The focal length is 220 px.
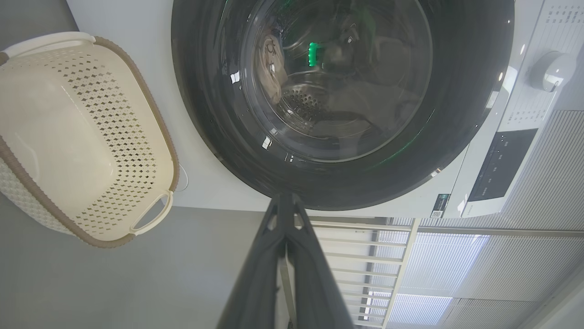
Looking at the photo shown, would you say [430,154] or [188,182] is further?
[188,182]

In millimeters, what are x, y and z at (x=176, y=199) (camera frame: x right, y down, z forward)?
(-290, 100, 549)

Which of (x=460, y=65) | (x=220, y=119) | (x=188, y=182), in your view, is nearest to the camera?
(x=460, y=65)

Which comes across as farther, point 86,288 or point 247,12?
point 86,288

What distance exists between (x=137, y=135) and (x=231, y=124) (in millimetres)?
214

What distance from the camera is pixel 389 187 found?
38.0 cm

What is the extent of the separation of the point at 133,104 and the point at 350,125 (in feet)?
1.311

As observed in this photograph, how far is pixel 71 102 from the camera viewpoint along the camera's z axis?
379mm

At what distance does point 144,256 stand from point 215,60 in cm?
51.0

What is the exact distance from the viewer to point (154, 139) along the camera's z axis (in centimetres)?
43.8

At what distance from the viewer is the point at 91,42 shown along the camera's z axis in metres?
0.280

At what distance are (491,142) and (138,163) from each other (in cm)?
65.3

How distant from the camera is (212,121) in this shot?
371 millimetres

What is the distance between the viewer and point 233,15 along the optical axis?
12.07 inches

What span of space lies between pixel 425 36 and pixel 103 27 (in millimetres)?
515

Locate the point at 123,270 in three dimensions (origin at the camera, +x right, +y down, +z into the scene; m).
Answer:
(-0.381, 0.250, 0.483)

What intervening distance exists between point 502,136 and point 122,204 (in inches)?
26.63

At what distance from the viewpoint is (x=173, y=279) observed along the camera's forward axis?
644 mm

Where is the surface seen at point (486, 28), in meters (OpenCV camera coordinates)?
(0.233, -0.159, 0.257)

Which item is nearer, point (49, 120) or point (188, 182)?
point (49, 120)

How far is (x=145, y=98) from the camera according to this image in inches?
15.50

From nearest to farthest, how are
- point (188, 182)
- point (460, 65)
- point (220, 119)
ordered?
point (460, 65)
point (220, 119)
point (188, 182)

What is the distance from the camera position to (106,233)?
1.154 feet
